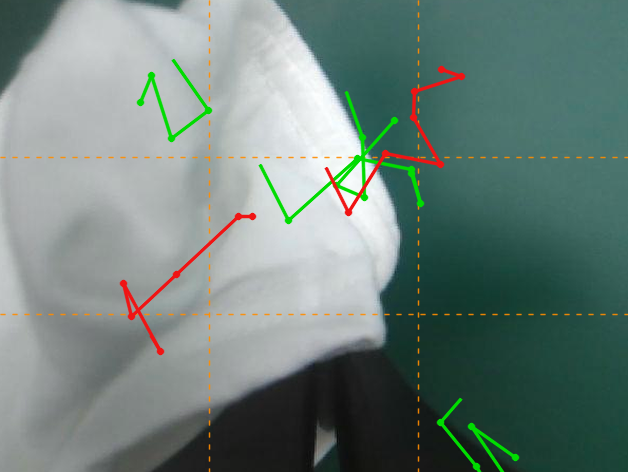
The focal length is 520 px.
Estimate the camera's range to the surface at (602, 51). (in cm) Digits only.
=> 9.8
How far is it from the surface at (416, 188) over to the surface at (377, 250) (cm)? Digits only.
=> 1.6
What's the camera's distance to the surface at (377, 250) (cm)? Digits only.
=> 11.3
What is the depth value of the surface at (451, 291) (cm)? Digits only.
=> 11.8
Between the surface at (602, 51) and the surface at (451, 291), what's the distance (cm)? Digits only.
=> 5.6
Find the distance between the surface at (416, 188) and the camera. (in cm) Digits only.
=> 11.0
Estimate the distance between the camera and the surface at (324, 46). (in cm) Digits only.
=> 10.4
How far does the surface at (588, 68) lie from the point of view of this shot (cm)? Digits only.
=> 10.0
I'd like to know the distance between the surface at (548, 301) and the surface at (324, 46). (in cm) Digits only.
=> 7.3
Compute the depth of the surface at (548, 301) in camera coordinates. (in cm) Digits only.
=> 11.6
